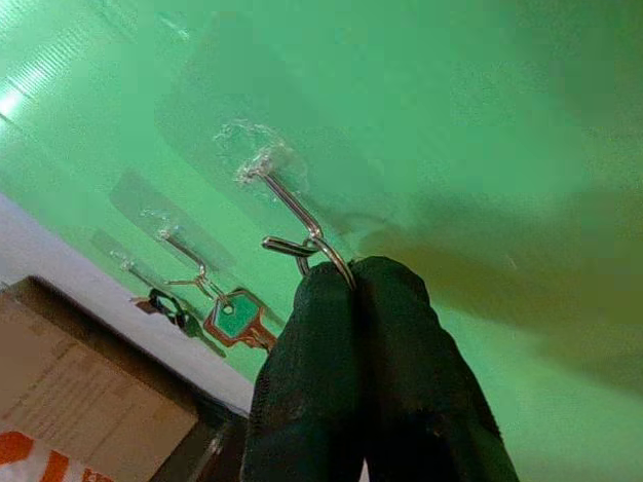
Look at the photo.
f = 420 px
<question>How far do you reckon the point at (547, 283) is from the point at (40, 162) (centimeters)? Answer in a sentence.</question>
<answer>The distance separating the point at (547, 283) and the point at (40, 162) is roughly 21.7 cm.</answer>
<question>Along the viewing direction, how far away is the point at (27, 440) (centimeters)? Tell me briefly.</question>
<answer>The camera depth at the point at (27, 440) is 67.1 cm.</answer>
<question>What distance is the point at (463, 365) from the camera at (centimeters)? Answer in a sentence.</question>
<answer>The range from the camera to the point at (463, 365) is 7.1 cm.</answer>
<question>Not the pixel distance, the real one: how far is the point at (27, 440) from the point at (378, 96) (centimeters)? Answer in a sentence.</question>
<answer>The distance from the point at (27, 440) to the point at (378, 96) is 84.8 cm.</answer>
<question>How much extra distance from the camera does the point at (40, 162) have compared with the point at (559, 237) (centimeters)? Answer in a sentence.</question>
<answer>The difference in camera distance, the point at (40, 162) minus the point at (559, 237), is 11.6 cm.</answer>
<question>Let me know the depth of the point at (378, 96). [centimeters] Answer in a sentence.</question>
<answer>Measured from the camera, the point at (378, 96) is 7.3 cm away.</answer>
